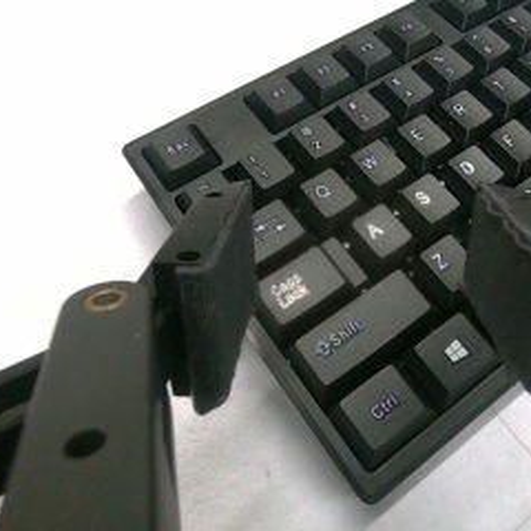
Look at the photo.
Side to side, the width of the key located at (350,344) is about 0.018 meters.
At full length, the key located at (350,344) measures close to 0.038 meters.
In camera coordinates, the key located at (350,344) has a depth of 0.123 meters.
